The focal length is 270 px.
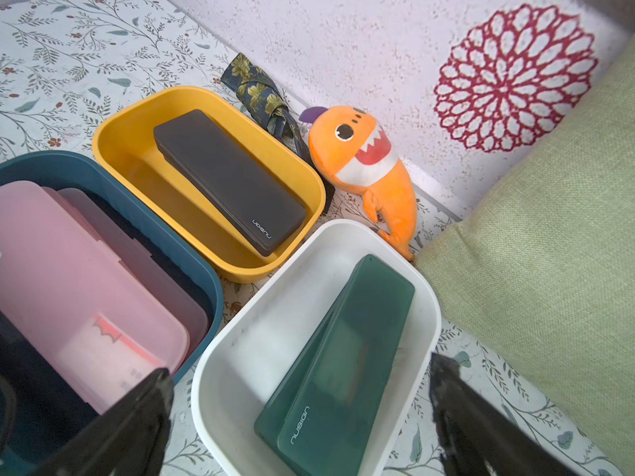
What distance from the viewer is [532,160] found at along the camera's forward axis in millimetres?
304

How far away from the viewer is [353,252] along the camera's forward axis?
1.153ft

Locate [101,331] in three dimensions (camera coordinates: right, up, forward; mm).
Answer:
(-169, -68, 198)

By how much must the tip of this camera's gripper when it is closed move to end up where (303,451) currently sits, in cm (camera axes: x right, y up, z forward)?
(-0.6, -11.0, 11.9)

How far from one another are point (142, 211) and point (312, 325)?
213 millimetres

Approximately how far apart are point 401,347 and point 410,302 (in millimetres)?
50

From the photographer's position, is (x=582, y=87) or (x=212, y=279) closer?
(x=212, y=279)

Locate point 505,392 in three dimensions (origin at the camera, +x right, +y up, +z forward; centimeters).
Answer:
(23.8, -18.4, 35.9)

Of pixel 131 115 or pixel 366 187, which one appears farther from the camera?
pixel 366 187

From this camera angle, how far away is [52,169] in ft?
0.828

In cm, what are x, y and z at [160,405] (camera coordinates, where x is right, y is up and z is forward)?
(-5.3, -5.3, 8.7)

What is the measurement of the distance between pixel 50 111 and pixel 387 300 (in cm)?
49.1

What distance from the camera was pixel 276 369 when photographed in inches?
11.08

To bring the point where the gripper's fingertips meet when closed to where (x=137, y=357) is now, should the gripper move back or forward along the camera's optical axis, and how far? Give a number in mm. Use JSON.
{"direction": "forward", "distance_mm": 103}

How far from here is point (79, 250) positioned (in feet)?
0.710

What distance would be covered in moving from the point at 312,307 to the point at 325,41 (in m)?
0.416

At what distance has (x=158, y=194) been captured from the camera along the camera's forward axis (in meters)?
0.321

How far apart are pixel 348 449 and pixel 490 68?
0.456 metres

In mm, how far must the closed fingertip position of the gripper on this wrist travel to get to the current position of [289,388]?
180

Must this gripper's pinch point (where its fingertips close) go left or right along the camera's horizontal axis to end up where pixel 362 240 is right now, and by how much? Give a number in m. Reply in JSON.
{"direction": "right", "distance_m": 0.059}

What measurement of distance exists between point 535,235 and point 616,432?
0.730 feet

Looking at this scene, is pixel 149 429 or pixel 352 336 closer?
pixel 149 429

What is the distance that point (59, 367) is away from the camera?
0.184 m

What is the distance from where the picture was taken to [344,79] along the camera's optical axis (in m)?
0.478

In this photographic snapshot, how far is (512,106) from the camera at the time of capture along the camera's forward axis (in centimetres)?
38.6

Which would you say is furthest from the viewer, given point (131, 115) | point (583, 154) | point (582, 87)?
point (582, 87)

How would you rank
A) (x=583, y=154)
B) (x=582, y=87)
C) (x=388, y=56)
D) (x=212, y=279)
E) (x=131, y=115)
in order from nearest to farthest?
(x=212, y=279), (x=583, y=154), (x=131, y=115), (x=582, y=87), (x=388, y=56)
